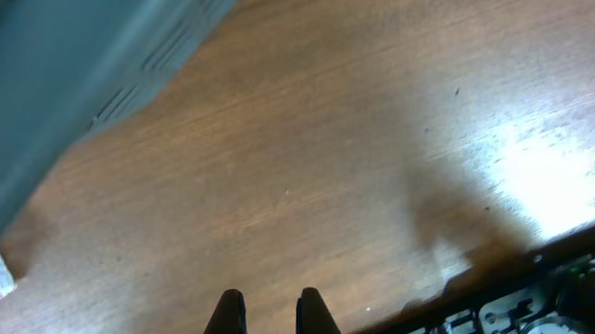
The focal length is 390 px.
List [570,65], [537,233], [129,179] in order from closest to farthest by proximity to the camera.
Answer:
1. [129,179]
2. [570,65]
3. [537,233]

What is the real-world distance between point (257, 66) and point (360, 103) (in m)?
0.094

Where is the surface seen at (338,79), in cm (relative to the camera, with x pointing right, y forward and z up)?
(3.5, 33.3, 7.5)

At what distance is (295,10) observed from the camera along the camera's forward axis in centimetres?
31.9

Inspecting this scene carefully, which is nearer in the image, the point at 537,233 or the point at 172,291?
the point at 172,291

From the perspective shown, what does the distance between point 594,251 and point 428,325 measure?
0.178 meters

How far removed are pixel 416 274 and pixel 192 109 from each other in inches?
10.22

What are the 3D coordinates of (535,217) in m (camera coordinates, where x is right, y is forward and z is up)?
(0.232, 0.375, -0.049)

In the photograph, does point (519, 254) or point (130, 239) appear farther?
point (519, 254)

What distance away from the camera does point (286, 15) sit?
0.319m

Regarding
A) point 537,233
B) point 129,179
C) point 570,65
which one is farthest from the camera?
point 537,233

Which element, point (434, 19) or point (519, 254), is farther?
point (519, 254)

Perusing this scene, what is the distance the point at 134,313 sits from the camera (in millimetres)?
351

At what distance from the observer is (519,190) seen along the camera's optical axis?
368mm

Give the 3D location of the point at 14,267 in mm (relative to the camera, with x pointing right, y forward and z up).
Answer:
(-251, 332, -89)

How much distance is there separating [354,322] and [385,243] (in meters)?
0.086

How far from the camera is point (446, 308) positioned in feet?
1.240

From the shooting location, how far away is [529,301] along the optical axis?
14.25 inches

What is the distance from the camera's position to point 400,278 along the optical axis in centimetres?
37.2

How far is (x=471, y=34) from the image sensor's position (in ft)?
1.108

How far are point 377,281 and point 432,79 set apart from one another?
0.194 meters

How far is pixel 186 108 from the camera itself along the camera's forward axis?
1.063 ft

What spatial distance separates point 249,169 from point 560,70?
0.295m
